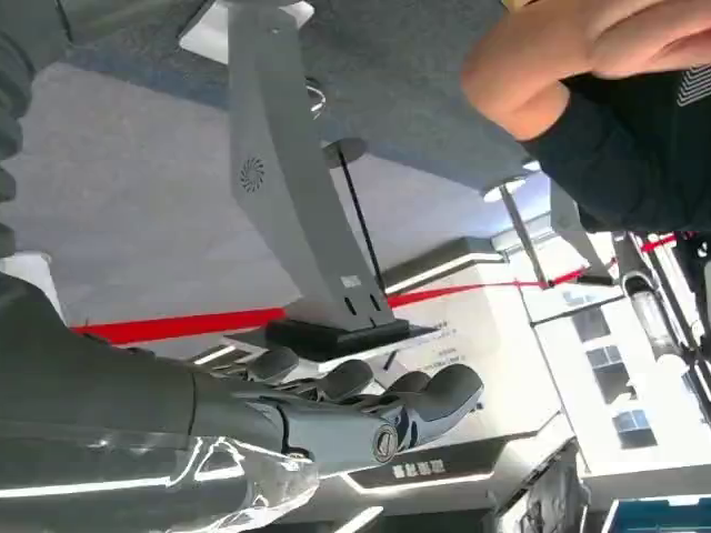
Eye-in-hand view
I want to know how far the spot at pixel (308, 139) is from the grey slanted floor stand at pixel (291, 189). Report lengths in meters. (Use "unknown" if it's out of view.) 0.20m
